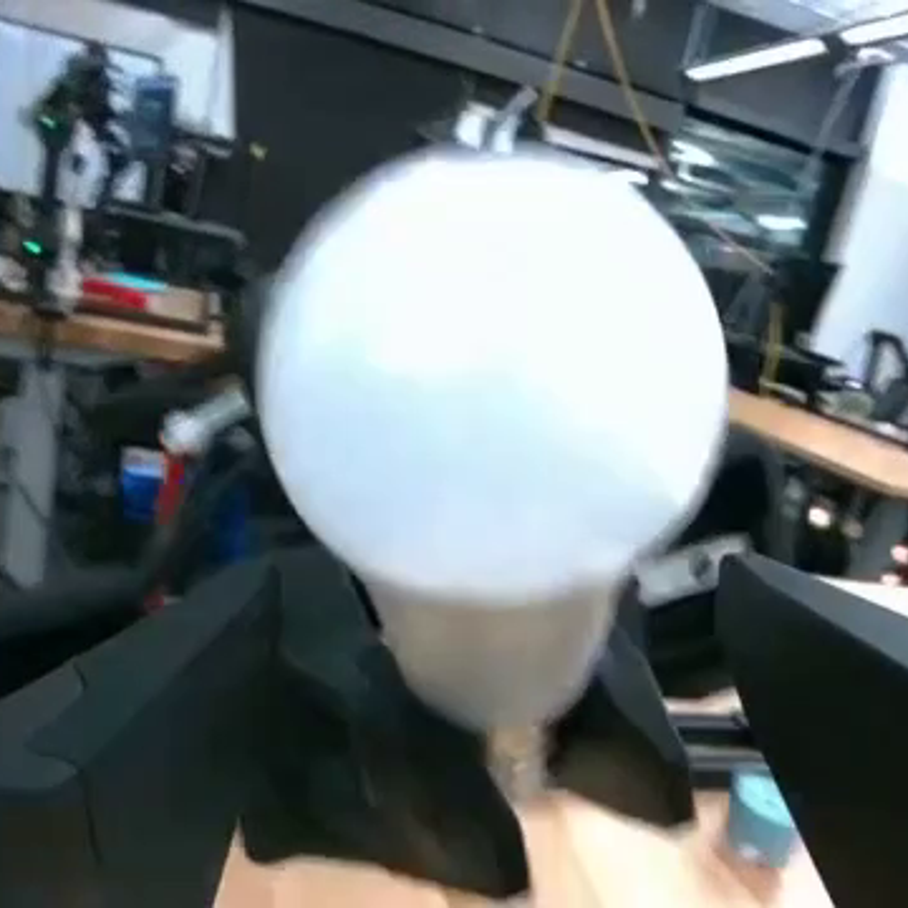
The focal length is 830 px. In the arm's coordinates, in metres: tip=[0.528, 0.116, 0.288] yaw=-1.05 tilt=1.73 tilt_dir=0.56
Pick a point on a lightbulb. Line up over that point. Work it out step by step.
Lightbulb: at (493, 455)
Spot straight below the gripper: (488, 721)
Error right in the image ≈ -0.009 m
Error up in the image ≈ -0.018 m, after correcting for the viewing angle (in raw pixels, the point is above the landing spot)
Image right, in the arm's axes = (cos(yaw), sin(yaw)) = (cos(-1.05), sin(-1.05)) = (0.498, -0.867)
Image up, in the arm's axes = (-sin(yaw), cos(yaw)) = (0.867, 0.498)
Move = error right · image right + error up · image up = -0.009 · (0.498, -0.867) + (-0.018) · (0.867, 0.498) = (-0.020, -0.001) m
Goal = tip + move = (0.528, 0.116) + (-0.020, -0.001) = (0.508, 0.115) m
Length of the move = √((-0.020)² + (-0.001)²) = 0.02002 m
Lined up before moving (within 0.02 m)? 0.02002 ≥ 0.02, so no
